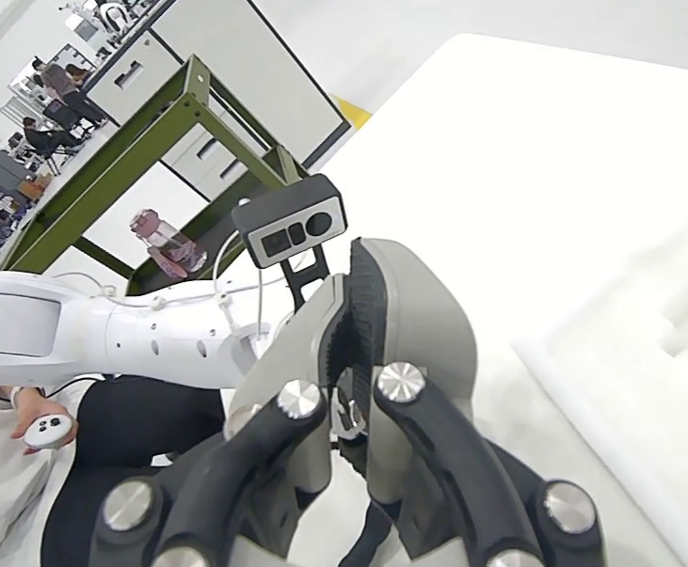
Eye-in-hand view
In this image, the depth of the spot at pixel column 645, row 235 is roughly 29.3 centimeters.
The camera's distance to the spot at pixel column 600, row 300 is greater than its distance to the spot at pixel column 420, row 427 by 21.9 centimeters.
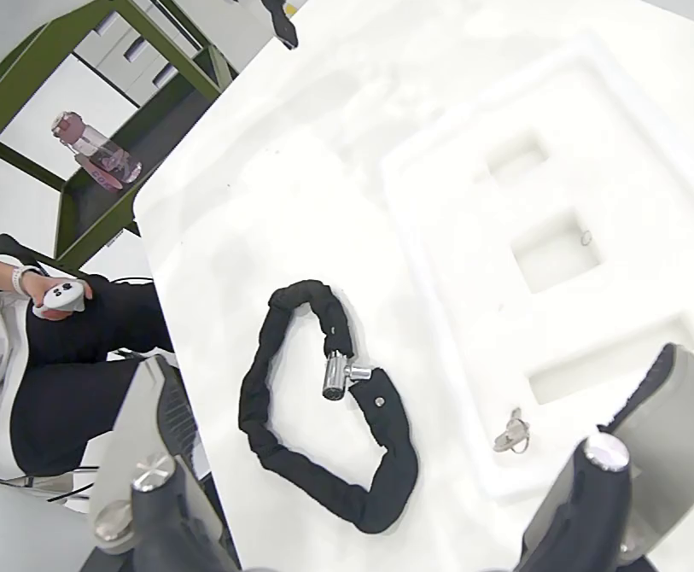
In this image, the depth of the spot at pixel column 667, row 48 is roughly 31.6 centimeters.
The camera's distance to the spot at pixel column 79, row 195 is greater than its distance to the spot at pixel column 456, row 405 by 103.3 centimeters.
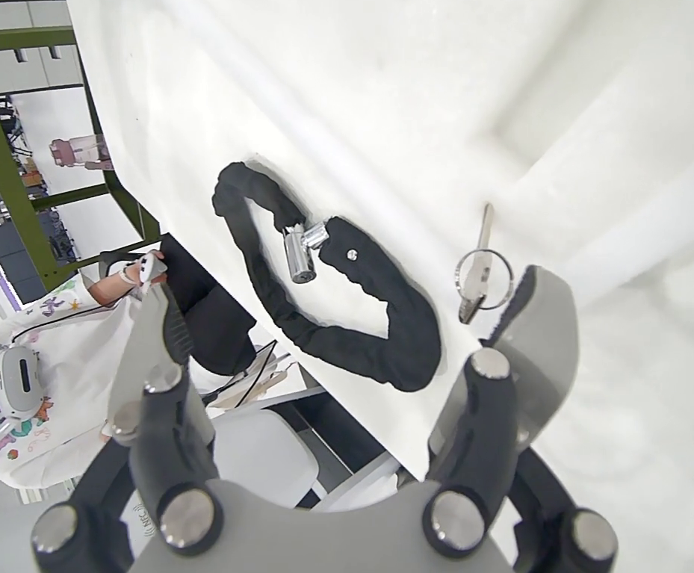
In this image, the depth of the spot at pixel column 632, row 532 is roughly 19.6 centimeters.
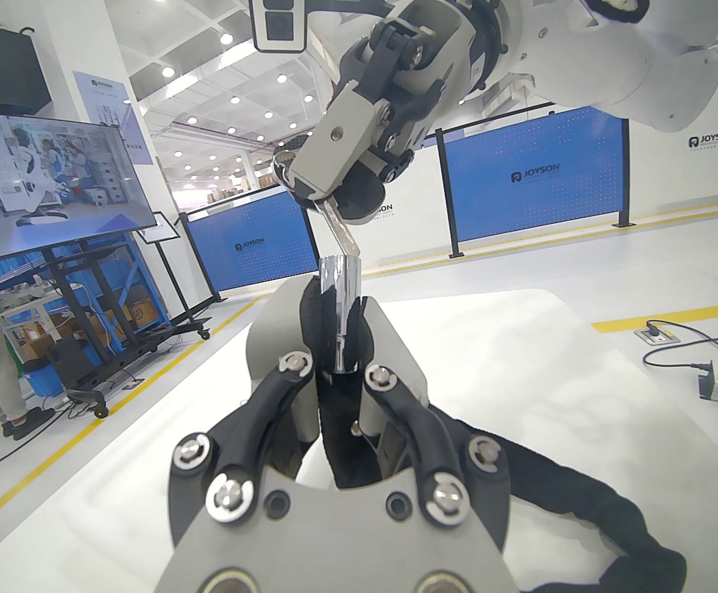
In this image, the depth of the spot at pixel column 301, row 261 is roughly 335.4 centimeters.
